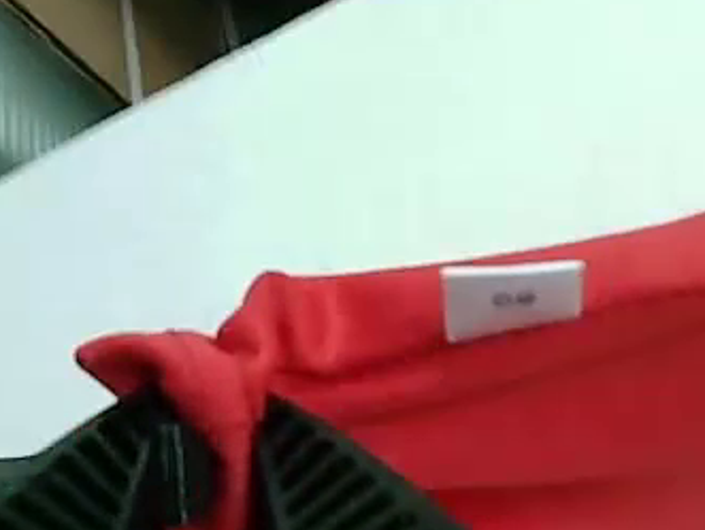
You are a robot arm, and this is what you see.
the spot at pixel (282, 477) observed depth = 109 millimeters.
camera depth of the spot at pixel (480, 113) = 480 millimeters.
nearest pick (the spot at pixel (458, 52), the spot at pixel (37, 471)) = The spot at pixel (37, 471).
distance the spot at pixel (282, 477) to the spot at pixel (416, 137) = 392 millimeters.
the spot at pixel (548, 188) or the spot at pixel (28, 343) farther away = The spot at pixel (28, 343).
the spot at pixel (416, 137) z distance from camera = 489 millimeters.
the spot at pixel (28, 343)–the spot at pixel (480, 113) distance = 281 millimeters.
